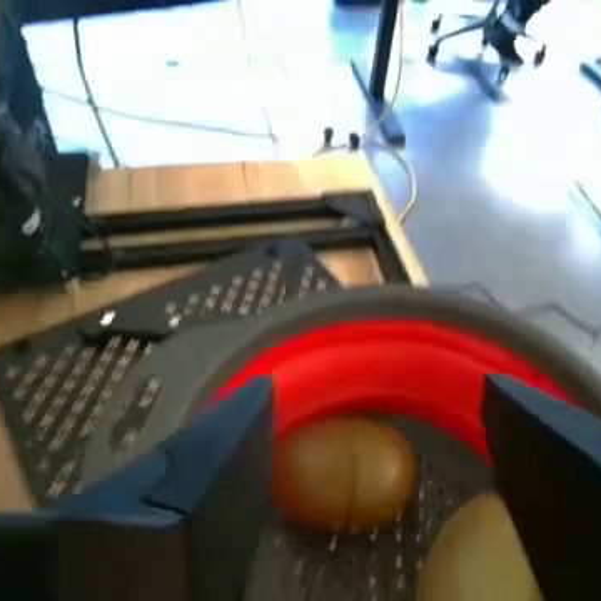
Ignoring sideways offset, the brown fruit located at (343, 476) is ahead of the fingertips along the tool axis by 0.099m.
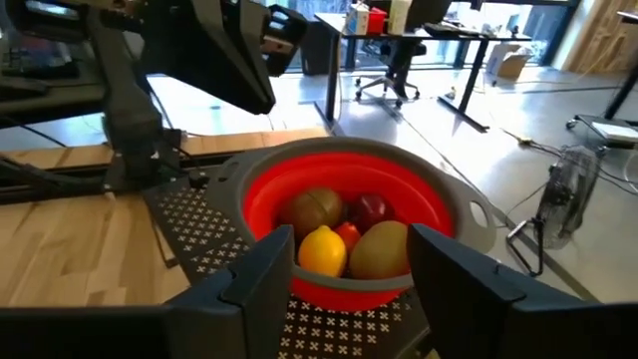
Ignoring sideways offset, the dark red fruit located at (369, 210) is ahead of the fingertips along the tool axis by 0.193m.
